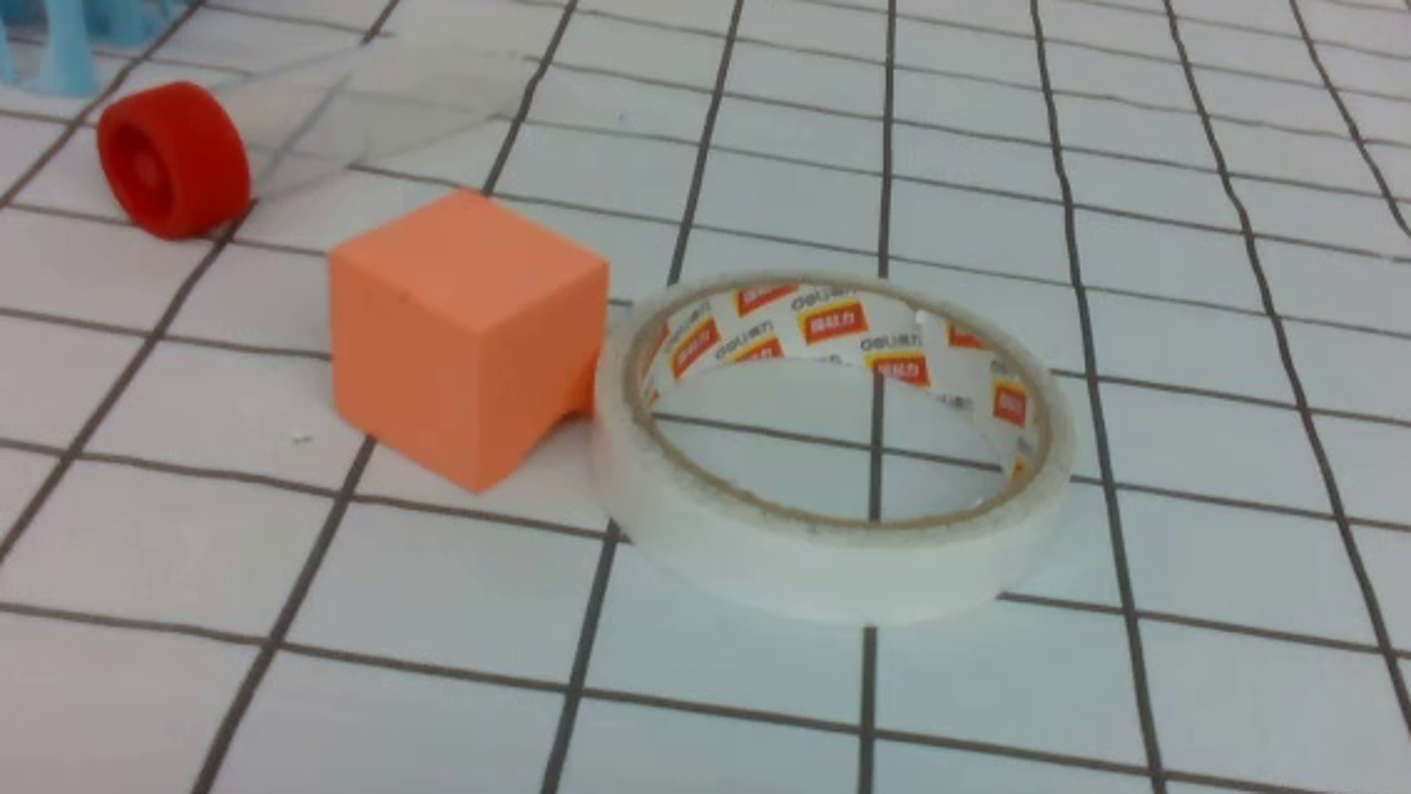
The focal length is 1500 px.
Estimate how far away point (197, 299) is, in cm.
30.7
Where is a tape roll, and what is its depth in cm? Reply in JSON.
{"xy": [834, 444], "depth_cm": 30.2}
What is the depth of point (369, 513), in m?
0.266
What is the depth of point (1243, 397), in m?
0.339
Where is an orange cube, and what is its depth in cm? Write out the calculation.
Location: (466, 332)
Edge pixels: (399, 448), (519, 217)
Span in pixels = sqrt((519 - 399)**2 + (448 - 217)**2) = 260 px
Actual span ~ 4.8 cm
Depth = focal length * actual span / span in pixels = 1500 * 4.8 / 260 = 27.7 cm
